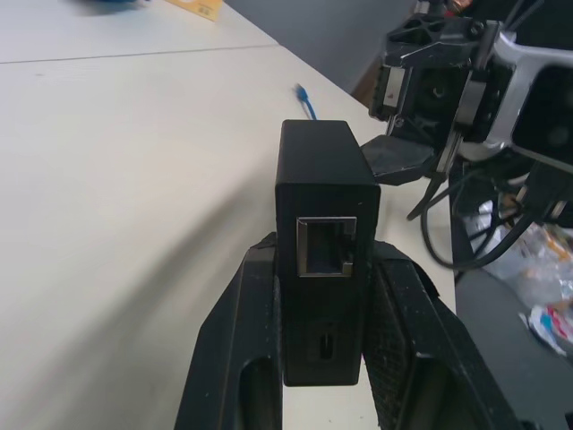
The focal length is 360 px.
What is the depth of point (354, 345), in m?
0.079
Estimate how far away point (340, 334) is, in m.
0.078
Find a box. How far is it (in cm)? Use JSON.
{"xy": [324, 232], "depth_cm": 7.1}
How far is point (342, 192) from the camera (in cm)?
7.0
